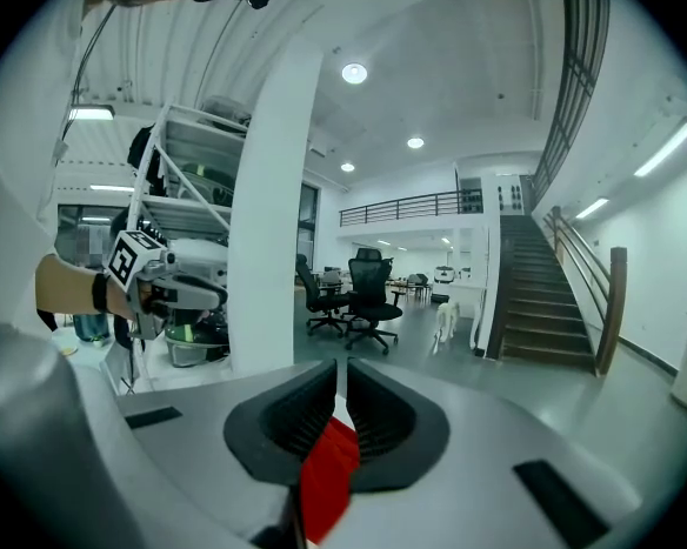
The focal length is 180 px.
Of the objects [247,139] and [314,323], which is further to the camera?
[314,323]

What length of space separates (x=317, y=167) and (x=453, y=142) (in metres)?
5.045

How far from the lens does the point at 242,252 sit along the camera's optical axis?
673 mm

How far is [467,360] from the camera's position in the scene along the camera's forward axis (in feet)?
5.169

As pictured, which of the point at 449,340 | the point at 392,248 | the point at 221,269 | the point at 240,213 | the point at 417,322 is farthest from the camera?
the point at 392,248

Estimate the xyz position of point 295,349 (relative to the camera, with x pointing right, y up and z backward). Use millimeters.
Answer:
(-514, -816, -1805)

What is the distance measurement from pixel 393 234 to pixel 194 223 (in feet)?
20.734

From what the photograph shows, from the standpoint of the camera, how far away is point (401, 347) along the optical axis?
6.447 ft

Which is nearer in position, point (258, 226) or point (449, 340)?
point (258, 226)

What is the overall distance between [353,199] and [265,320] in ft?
24.627

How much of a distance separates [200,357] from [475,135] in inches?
305.22

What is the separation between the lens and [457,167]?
506.1 centimetres

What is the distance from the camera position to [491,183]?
158.0cm

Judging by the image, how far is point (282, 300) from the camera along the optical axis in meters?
0.777

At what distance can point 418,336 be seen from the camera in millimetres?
2295

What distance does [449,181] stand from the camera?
16.981ft

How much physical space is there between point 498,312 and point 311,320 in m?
2.356

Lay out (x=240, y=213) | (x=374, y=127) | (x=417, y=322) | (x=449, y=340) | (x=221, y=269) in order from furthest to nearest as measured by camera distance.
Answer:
(x=374, y=127)
(x=417, y=322)
(x=449, y=340)
(x=221, y=269)
(x=240, y=213)

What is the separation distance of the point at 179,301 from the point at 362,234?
7055 millimetres

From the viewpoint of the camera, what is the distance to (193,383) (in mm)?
615

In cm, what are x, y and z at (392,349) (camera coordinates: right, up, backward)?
(55.6, -86.0, -190.1)

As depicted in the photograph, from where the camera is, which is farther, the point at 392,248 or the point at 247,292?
the point at 392,248

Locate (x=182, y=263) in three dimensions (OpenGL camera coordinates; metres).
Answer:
(-0.770, 0.048, -0.678)
